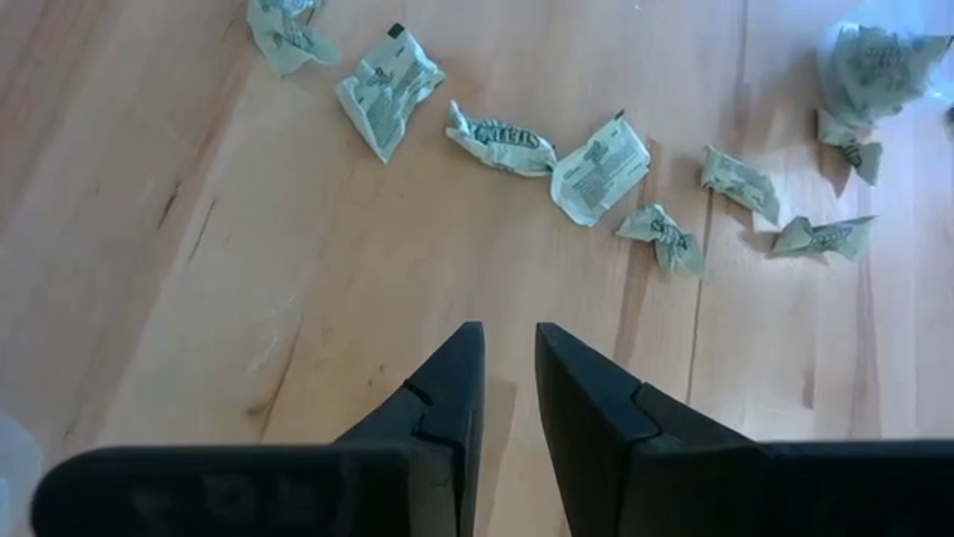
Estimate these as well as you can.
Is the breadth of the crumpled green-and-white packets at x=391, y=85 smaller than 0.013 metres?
no

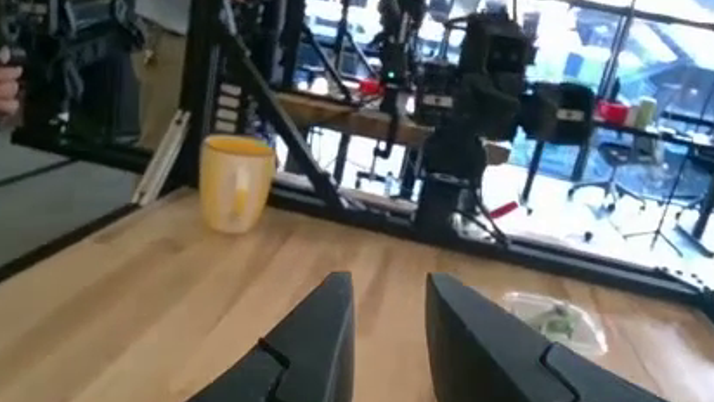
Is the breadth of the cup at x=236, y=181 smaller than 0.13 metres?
yes

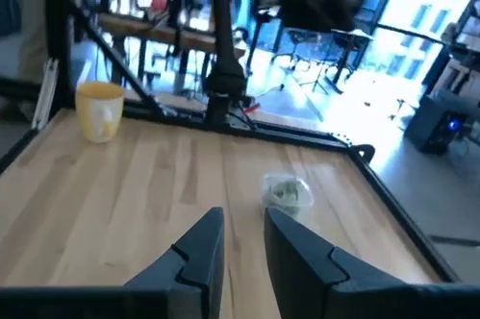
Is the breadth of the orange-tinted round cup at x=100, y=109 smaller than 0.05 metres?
no

